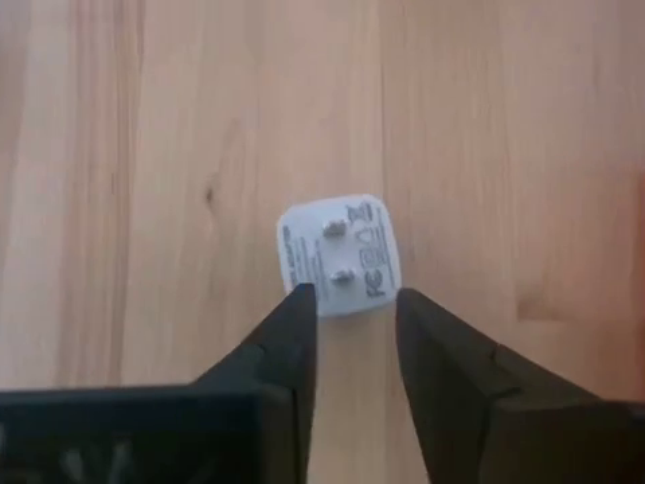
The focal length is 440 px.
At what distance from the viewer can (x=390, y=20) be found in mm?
171

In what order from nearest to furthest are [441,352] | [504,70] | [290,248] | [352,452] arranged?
[441,352] < [290,248] < [352,452] < [504,70]

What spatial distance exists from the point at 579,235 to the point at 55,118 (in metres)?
0.202

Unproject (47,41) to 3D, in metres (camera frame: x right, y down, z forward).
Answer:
(-0.111, -0.081, 0.175)

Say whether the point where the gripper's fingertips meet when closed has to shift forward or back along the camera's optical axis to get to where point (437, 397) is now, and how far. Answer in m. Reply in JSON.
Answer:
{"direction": "back", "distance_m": 0.031}

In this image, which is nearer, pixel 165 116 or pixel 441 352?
pixel 441 352

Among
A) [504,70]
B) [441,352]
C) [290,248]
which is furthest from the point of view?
[504,70]

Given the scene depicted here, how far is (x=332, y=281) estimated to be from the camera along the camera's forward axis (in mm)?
117

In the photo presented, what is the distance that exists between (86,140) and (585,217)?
18.8 centimetres

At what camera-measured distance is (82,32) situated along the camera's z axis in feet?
0.573

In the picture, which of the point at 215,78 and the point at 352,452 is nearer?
the point at 352,452

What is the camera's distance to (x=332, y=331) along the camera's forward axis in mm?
152

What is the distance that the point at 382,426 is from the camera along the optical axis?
14.7cm

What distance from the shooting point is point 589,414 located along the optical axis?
43 millimetres

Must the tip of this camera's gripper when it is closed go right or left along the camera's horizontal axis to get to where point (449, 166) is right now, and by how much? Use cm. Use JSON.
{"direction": "right", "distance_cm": 3.6}

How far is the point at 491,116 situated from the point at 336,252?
90 mm

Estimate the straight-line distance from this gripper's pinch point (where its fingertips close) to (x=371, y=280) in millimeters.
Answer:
12

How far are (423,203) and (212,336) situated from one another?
0.089 metres

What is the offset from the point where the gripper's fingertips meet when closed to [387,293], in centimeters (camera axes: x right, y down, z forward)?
(0.6, -0.5, 0.9)

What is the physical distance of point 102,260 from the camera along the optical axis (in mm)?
159

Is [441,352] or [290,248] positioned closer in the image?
[441,352]

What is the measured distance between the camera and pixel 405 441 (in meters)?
0.146

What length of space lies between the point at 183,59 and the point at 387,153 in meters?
0.088

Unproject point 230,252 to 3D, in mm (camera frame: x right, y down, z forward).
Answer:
(-33, 4, 158)

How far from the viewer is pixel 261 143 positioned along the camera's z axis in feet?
0.538

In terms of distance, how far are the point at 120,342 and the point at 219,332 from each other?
0.036 m

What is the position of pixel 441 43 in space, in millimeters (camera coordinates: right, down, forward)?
(46, -77, 168)
